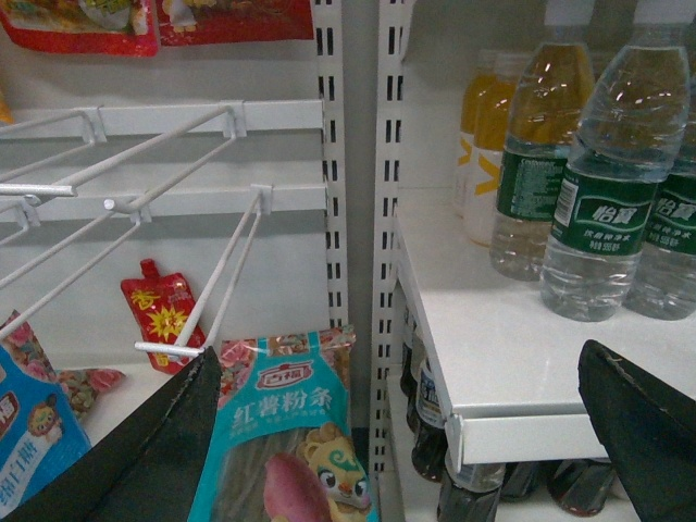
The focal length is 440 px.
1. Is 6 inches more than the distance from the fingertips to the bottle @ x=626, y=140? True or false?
False.
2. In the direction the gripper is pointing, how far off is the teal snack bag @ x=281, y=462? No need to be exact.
Around 22 centimeters.
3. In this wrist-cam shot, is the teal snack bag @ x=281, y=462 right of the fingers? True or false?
False.
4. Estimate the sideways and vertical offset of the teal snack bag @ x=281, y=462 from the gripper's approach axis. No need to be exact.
Left: 9 centimeters and down: 33 centimeters.
